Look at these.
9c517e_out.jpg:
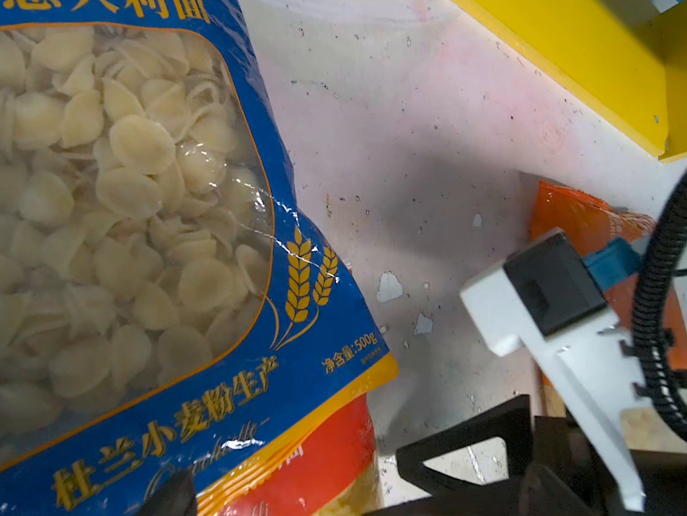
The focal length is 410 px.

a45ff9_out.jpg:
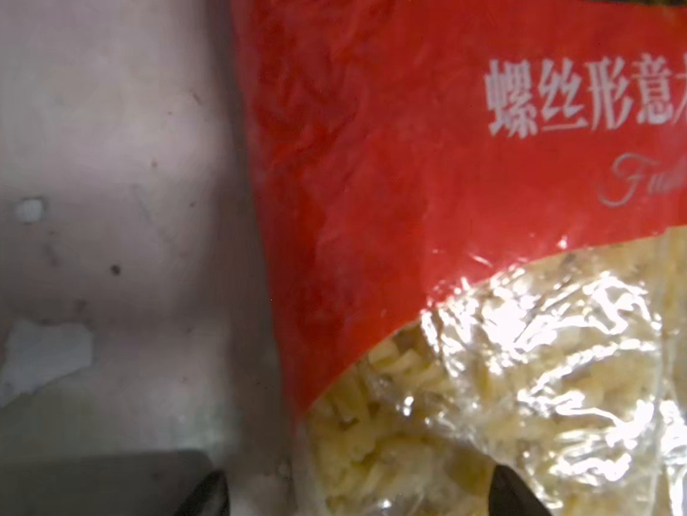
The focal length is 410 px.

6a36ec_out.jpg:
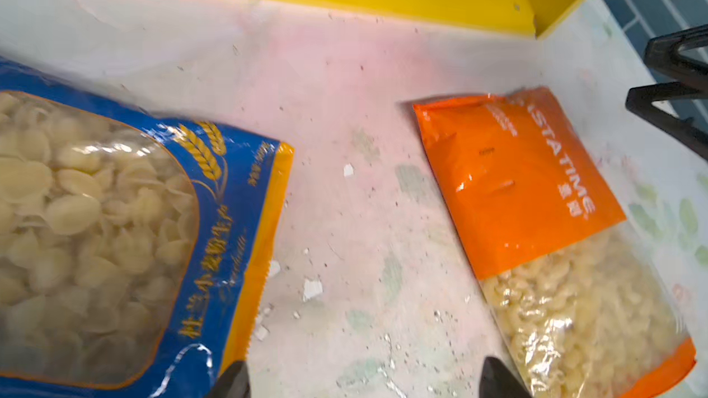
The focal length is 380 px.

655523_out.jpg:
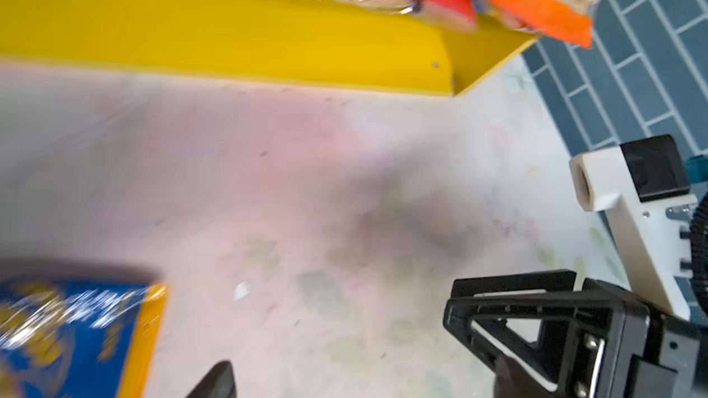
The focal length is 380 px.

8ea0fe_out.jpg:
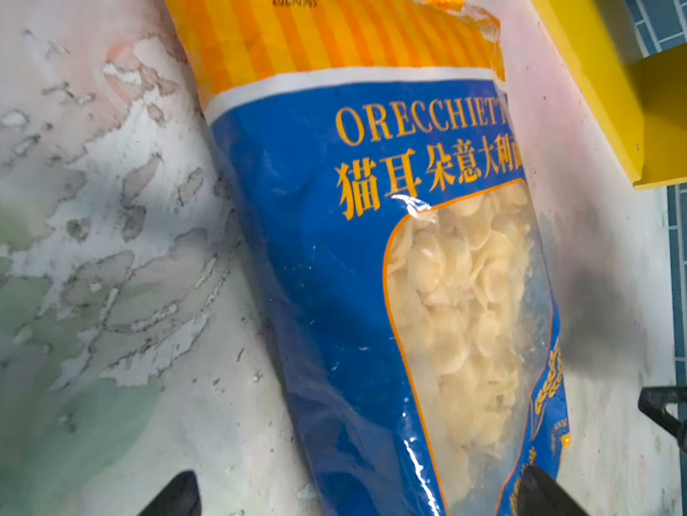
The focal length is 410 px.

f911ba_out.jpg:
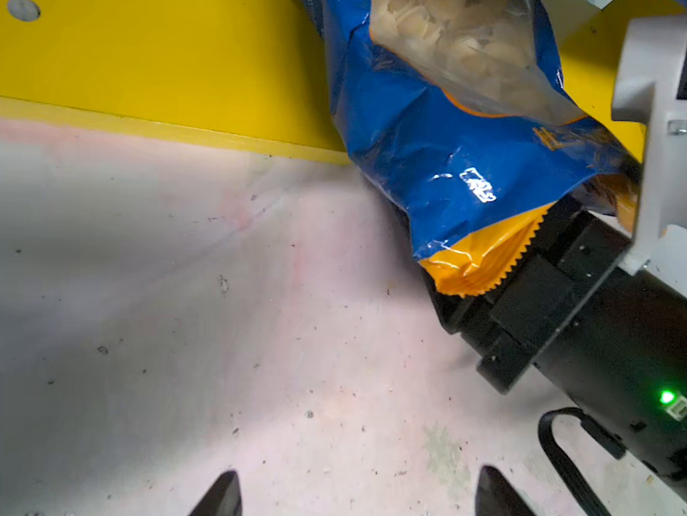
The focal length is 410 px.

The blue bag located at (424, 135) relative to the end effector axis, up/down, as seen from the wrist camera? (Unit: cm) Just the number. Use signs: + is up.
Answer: 5.8
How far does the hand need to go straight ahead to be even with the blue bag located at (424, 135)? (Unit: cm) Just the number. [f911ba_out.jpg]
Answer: 7.9
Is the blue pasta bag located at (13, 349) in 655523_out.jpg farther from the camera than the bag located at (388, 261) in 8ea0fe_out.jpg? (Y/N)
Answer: Y
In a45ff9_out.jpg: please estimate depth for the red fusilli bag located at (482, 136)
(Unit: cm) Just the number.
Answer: 8.0
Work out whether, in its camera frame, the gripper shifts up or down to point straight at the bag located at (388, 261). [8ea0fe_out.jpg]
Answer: up
